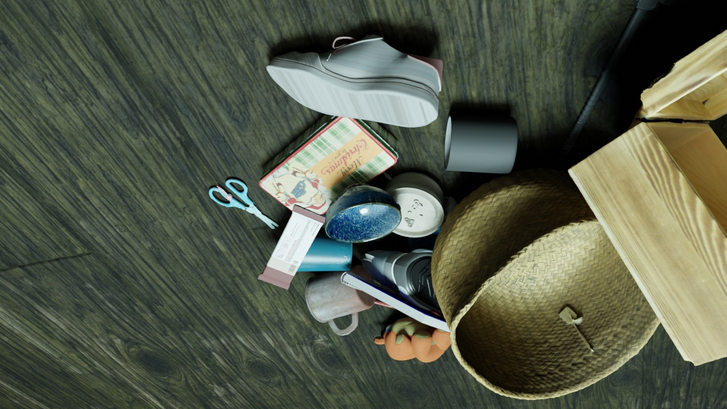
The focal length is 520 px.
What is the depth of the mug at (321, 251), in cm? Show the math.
Opposite edges: (299, 266), (351, 266)
True size parallel to the image plane ≈ 9.2 cm
Size in the image = 351 - 299 = 52 px
Distance = focal length · true size / size in the image = 520 · 9.2 / 52 = 92.0 cm
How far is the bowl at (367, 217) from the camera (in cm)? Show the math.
Opposite edges: (325, 215), (401, 215)
True size parallel to the image plane ≈ 11.2 cm
Size in the image = 401 - 325 = 76 px
Distance = focal length · true size / size in the image = 520 · 11.2 / 76 = 76.6 cm
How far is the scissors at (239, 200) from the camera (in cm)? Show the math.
Opposite edges: (208, 192), (278, 225)
True size parallel to the image plane ≈ 13.2 cm
Size in the image = √((278 - 208)² + (225 - 192)²) = 77 px
Distance = focal length · true size / size in the image = 520 · 13.2 / 77 = 89.1 cm
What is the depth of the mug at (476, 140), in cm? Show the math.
Opposite edges: (444, 145), (517, 145)
True size parallel to the image plane ≈ 10.4 cm
Size in the image = 517 - 444 = 73 px
Distance = focal length · true size / size in the image = 520 · 10.4 / 73 = 74.1 cm
